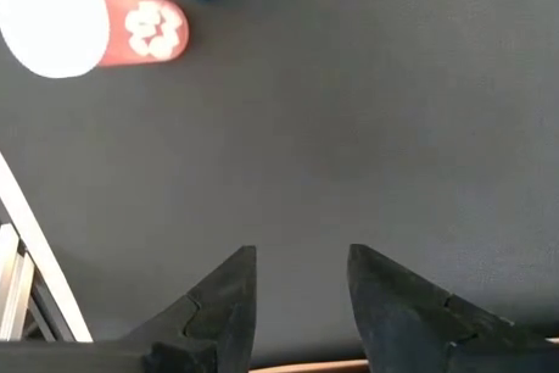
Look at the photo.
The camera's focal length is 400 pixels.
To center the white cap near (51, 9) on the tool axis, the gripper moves 0.061 m left and 0.064 m up.
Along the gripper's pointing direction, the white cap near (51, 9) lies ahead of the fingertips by 0.007 m.
